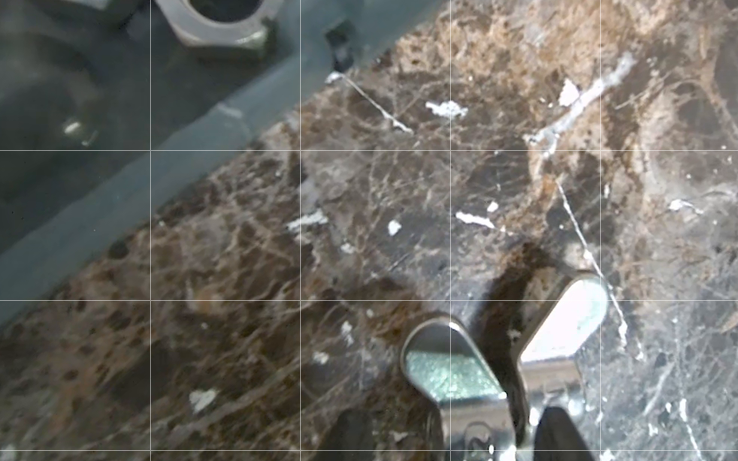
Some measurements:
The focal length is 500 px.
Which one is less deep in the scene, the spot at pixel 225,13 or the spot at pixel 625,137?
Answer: Closer: the spot at pixel 225,13
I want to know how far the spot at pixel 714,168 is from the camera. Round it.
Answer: 0.14 m, roughly.
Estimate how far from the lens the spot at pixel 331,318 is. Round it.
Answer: About 0.12 m.
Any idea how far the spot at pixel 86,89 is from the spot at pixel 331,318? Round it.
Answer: Estimated: 0.07 m.
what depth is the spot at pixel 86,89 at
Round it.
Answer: 0.11 m from the camera.
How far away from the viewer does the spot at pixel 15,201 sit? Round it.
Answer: Approximately 0.11 m.
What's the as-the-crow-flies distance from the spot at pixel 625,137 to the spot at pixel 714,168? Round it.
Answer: Approximately 0.03 m.
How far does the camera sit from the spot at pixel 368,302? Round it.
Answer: Approximately 0.12 m.
